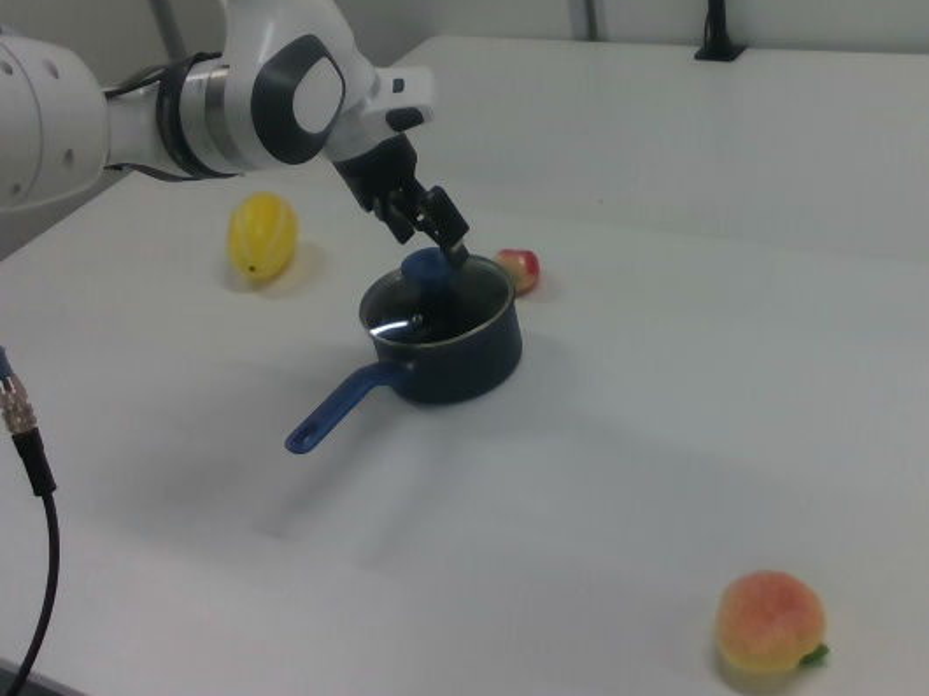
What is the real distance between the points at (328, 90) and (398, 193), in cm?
17.0
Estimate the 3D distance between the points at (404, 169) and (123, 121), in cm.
26.2
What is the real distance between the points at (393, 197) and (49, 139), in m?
0.43
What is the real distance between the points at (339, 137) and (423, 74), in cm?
9.8
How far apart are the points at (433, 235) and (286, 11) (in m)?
0.27
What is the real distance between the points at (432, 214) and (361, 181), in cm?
7.3
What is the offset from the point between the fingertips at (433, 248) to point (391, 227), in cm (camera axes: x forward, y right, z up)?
0.8, -4.6, 2.3
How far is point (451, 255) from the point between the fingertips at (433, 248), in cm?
5.3
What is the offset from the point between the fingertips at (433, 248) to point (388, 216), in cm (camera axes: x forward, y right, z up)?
0.1, -4.8, 3.3
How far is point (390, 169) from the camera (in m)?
1.01
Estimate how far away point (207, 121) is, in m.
0.85
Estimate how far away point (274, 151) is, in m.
0.85
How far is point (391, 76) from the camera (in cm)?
98.4
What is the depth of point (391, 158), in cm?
100.3
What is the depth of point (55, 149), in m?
0.64
